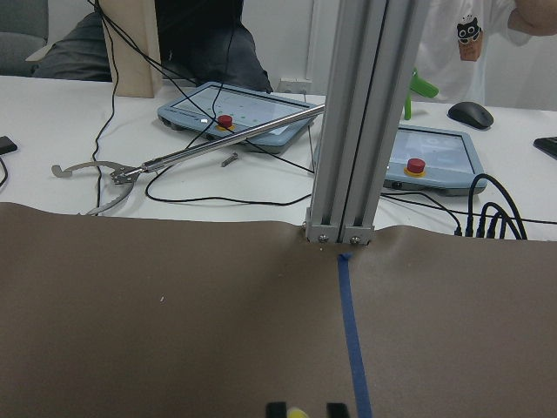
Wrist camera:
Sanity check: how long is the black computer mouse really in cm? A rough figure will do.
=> Estimated 10 cm.
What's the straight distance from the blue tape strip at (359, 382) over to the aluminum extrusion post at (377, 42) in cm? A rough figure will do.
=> ~25 cm
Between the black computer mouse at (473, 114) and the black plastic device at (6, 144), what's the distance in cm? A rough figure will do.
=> I'd say 99 cm.
